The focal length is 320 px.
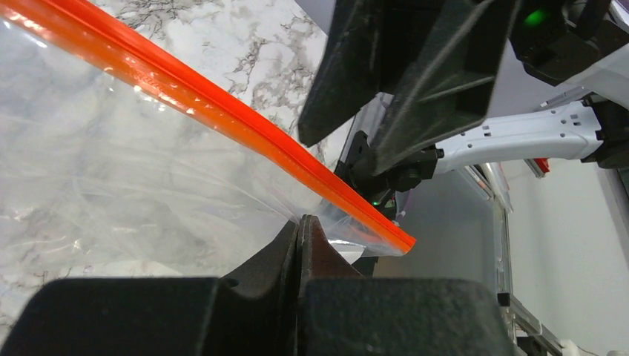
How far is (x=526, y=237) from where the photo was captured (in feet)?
7.199

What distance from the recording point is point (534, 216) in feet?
7.343

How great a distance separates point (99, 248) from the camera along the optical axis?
27.9 cm

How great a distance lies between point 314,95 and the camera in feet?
0.501

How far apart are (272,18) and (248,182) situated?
1.011ft

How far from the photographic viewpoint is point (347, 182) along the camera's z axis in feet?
1.677

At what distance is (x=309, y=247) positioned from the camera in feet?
0.332

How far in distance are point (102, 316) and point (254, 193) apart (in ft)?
1.238

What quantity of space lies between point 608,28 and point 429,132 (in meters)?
0.187

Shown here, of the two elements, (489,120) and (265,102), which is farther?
(265,102)

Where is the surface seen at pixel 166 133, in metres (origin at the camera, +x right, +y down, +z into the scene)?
(-0.167, -0.054, 0.354)

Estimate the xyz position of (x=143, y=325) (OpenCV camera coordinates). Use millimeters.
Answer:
(-17, 14, 31)

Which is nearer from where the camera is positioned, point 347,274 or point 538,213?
point 347,274

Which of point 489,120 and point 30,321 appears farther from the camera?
point 489,120

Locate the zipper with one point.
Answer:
(222, 111)

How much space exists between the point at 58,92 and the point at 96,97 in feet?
0.095

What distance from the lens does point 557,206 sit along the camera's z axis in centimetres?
217.4

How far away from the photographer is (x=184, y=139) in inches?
14.38
